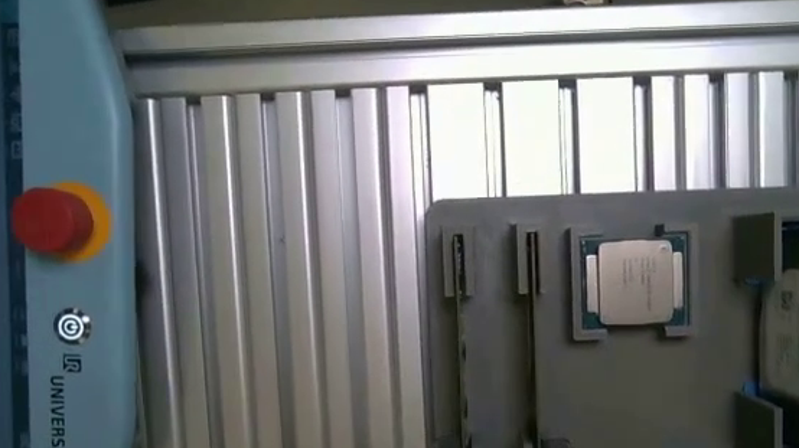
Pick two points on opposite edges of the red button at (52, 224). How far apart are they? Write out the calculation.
True span ≈ 2.8 cm
Opposite edges: (52, 189), (52, 252)
Span in the image = 252 - 189 = 63 px
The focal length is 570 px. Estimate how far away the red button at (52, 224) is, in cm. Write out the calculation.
Distance from the camera = focal length · true span / span in the image = 570 · 2.8 / 63 = 25.3 cm
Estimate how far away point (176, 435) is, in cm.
31.1
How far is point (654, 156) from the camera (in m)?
0.302
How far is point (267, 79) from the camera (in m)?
0.301
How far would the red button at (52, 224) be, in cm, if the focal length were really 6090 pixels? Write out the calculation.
Distance from the camera = focal length · true span / span in the image = 6090 · 2.8 / 63 = 270.7 cm
